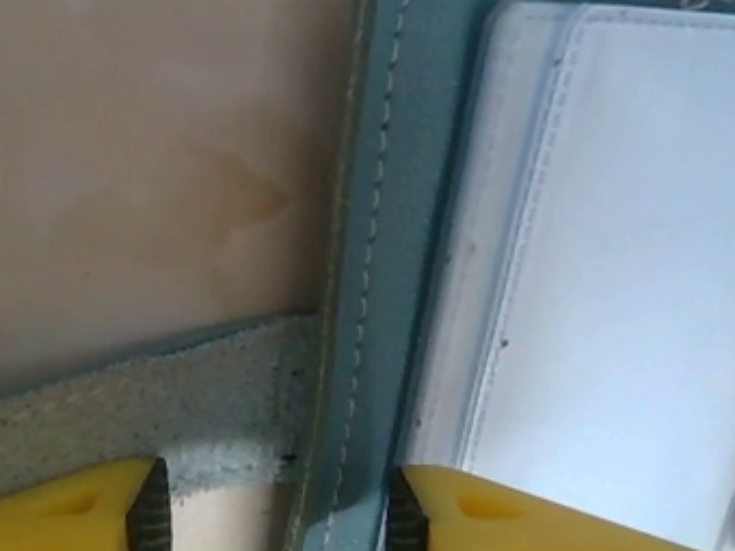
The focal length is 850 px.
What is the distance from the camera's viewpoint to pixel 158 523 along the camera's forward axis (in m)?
0.087

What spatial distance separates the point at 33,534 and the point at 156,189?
0.033 m

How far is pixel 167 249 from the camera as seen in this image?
85 millimetres

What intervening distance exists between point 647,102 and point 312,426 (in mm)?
51

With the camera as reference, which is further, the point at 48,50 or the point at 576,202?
the point at 576,202

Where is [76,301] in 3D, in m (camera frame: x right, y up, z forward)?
(-0.029, -0.003, 0.082)

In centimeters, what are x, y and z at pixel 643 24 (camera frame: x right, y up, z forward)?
(2.9, 2.7, 9.1)

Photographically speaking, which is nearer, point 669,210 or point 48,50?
point 48,50

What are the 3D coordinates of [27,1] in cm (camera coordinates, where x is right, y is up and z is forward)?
(-2.9, 2.3, 6.8)

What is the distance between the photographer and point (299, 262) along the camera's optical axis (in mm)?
94

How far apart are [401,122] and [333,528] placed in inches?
1.89

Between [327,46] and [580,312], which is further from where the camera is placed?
[580,312]

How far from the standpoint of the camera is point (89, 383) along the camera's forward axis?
3.35 inches

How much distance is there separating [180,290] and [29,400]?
1.8cm

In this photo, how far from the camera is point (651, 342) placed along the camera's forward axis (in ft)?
0.370

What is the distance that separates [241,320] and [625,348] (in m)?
0.049

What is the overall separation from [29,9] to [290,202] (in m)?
0.033

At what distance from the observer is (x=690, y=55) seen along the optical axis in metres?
0.096

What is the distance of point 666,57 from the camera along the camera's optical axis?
0.311 ft

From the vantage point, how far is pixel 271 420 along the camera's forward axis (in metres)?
0.098

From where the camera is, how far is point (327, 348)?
0.297 feet
